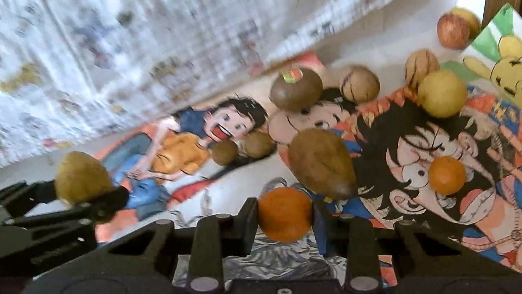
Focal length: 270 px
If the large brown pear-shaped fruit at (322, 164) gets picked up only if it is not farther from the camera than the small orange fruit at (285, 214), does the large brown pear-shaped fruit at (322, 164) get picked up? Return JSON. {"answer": "no"}
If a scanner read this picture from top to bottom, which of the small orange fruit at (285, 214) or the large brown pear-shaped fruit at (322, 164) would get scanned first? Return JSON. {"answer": "the large brown pear-shaped fruit"}
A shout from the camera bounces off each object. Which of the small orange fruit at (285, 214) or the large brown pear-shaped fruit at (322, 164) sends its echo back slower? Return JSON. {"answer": "the large brown pear-shaped fruit"}
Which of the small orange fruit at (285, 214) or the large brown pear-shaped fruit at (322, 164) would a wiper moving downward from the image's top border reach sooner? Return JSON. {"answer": "the large brown pear-shaped fruit"}
